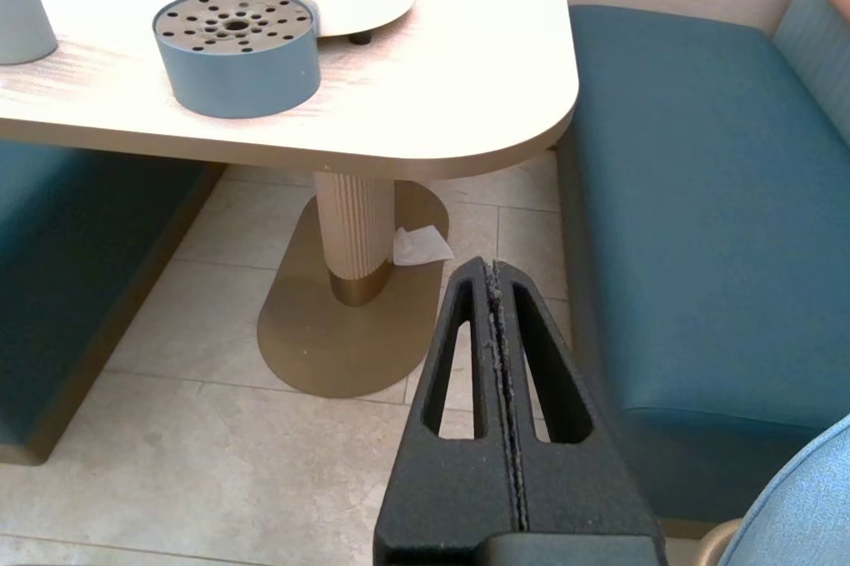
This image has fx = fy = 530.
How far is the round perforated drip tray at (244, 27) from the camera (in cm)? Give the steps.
Real size ≈ 11.5 cm
Endpoints: (155, 27), (312, 27)
Size in pixels = 312 - 155 = 157 px
Depth = focal length × real size / size in pixels = 530 × 11.5 / 157 = 38.8 cm
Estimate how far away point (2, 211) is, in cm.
76.6
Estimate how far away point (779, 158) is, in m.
0.914
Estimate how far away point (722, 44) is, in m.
1.194
